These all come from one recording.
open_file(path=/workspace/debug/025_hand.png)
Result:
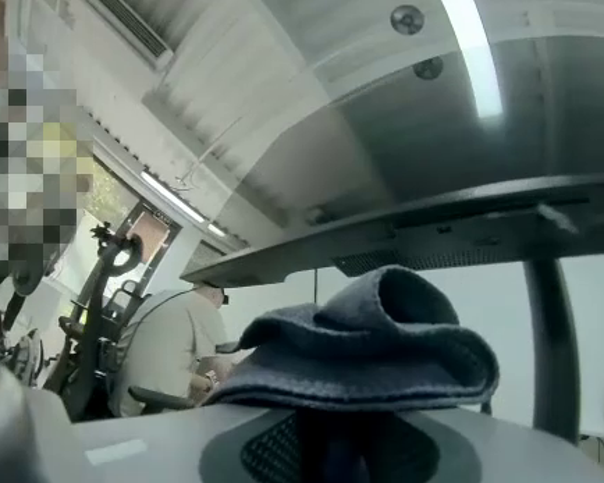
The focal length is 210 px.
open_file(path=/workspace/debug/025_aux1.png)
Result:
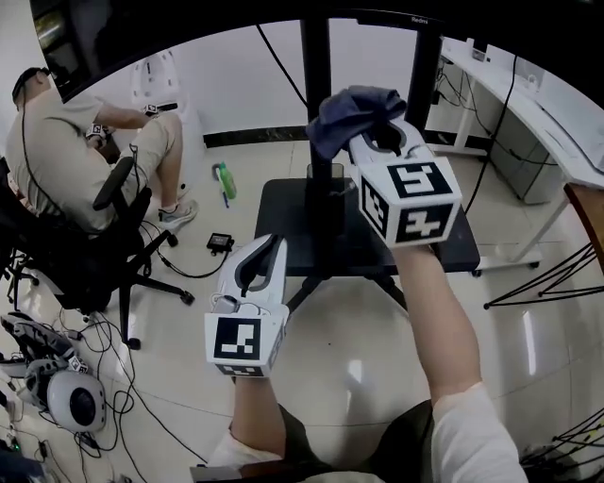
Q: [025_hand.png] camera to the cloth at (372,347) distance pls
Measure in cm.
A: 7.5 centimeters.
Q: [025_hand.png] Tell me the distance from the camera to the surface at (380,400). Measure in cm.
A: 5.6 centimeters.
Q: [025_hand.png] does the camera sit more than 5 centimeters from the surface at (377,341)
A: Yes.
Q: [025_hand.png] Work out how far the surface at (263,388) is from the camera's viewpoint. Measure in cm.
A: 7.0 centimeters.
